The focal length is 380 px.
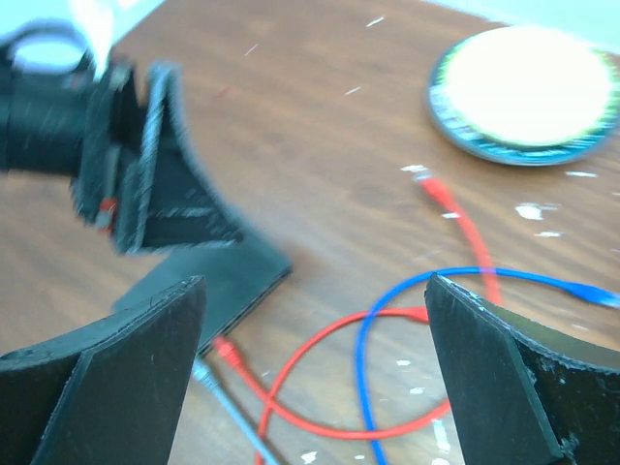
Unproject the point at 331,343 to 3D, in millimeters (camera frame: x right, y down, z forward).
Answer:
(13, 100, 362)

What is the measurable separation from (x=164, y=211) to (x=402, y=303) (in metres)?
0.24

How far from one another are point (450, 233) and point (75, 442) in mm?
375

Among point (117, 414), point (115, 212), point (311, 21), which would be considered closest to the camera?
point (117, 414)

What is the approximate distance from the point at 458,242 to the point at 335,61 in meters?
0.31

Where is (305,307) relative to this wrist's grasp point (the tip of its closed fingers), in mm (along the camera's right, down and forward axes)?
(-11, 51, 230)

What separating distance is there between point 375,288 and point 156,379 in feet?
0.96

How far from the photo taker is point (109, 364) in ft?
0.27

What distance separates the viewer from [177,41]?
58.7 centimetres

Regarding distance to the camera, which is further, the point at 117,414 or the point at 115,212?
the point at 115,212

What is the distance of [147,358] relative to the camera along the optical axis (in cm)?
10.0

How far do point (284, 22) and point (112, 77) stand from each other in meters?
0.45

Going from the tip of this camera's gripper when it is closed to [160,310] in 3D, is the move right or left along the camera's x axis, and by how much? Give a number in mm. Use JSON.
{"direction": "left", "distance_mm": 43}

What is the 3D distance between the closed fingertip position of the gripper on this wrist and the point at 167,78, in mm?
126

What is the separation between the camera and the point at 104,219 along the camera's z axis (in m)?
0.21

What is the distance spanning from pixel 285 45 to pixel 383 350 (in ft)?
1.47

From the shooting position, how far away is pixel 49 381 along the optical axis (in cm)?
6.4

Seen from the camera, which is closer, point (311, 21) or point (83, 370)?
point (83, 370)

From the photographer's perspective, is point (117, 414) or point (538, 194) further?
point (538, 194)

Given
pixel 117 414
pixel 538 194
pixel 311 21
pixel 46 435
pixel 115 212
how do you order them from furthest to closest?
pixel 311 21 > pixel 538 194 > pixel 115 212 > pixel 117 414 > pixel 46 435

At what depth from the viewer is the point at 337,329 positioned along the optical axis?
0.37 m

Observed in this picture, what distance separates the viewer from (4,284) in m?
0.43

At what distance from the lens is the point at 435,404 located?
0.33 metres

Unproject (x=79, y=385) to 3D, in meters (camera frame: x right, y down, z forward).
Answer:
(-0.046, 0.028, 0.072)

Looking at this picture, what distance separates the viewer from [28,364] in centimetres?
6.7

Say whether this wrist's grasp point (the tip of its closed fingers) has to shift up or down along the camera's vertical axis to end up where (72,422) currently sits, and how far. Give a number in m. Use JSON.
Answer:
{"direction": "down", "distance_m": 0.016}

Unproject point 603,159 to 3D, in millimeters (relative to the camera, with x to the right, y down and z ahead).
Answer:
(311, -86, 410)
